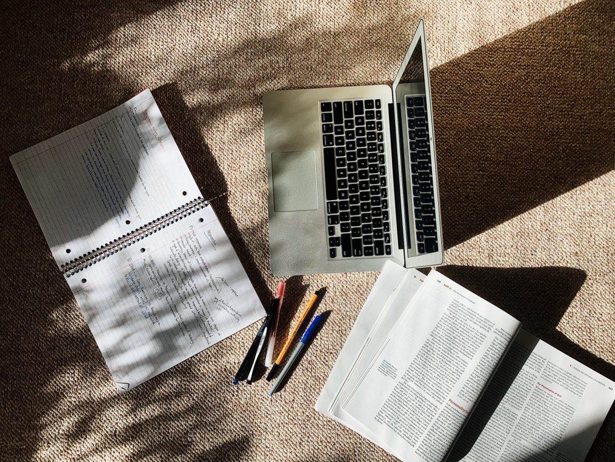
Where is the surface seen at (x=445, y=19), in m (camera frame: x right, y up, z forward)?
(0.27, 0.42, 0.90)

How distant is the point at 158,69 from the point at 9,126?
0.31m

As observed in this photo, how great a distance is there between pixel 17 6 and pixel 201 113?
434 millimetres

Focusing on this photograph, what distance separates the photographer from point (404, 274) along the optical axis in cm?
84

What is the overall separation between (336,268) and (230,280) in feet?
0.67

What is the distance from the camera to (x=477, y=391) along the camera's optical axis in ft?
2.57

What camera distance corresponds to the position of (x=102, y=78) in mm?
904

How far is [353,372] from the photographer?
0.84m

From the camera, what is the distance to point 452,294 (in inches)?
31.9

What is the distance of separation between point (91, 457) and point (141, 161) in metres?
0.57

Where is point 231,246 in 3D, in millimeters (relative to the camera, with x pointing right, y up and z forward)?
(-144, -29, 868)

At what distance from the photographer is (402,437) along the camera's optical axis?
2.62 ft

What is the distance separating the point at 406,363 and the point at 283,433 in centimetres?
26

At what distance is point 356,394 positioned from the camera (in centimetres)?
82

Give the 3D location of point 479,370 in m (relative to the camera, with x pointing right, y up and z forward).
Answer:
(0.30, -0.24, 0.79)

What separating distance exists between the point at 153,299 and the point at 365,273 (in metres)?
0.41

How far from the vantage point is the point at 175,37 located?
91 centimetres

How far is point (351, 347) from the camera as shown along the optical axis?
849 mm
